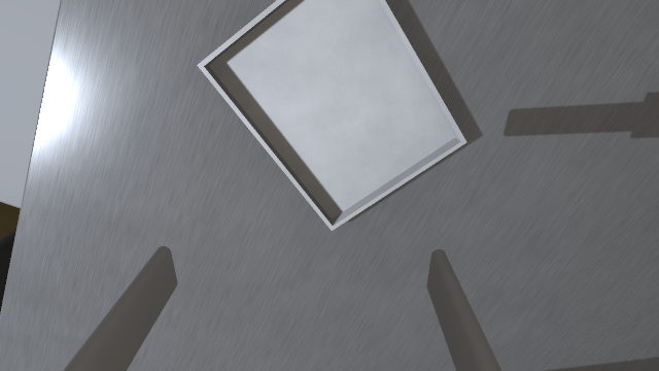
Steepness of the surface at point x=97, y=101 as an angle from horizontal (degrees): 0
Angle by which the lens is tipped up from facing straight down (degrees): 21
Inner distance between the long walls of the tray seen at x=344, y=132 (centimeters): 11.2
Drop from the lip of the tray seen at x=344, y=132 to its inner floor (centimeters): 1.2
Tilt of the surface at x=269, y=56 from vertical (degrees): 90
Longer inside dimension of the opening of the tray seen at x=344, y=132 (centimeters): 14.2
